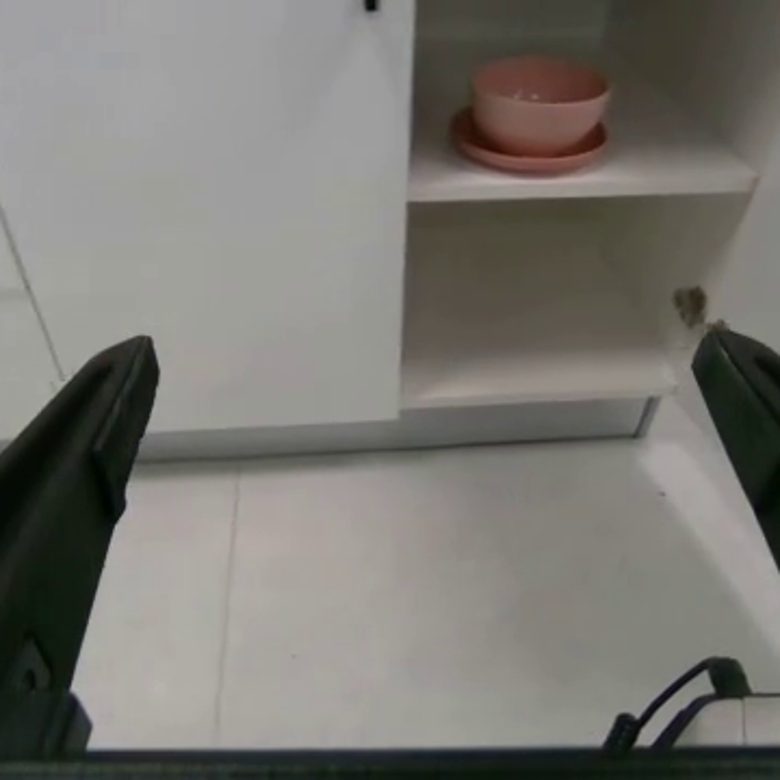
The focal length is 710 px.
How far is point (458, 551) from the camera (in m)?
0.86
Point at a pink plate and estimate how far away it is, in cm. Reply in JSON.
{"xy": [466, 139], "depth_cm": 74.6}
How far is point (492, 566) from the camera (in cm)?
84.9
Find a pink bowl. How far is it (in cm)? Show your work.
Location: (553, 115)
Opposite edges: (473, 106), (605, 106)
Apparent size = 605 - 473 = 132 px
Actual size ~ 13.0 cm
Depth = focal length * actual size / apparent size = 710 * 13.0 / 132 = 69.9 cm
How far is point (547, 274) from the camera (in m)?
1.05
